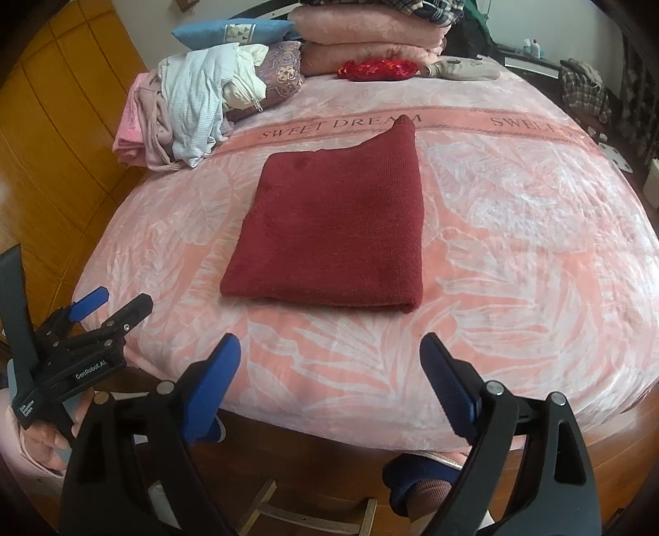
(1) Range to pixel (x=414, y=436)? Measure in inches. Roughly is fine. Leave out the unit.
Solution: 8
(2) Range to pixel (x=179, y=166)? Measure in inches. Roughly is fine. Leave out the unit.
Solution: 27
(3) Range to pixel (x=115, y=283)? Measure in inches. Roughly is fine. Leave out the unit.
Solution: 18
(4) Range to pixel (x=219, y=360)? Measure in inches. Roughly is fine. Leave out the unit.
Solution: 4
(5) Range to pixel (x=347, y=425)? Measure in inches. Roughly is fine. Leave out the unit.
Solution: 9
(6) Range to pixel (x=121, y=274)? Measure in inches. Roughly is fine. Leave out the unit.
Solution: 18
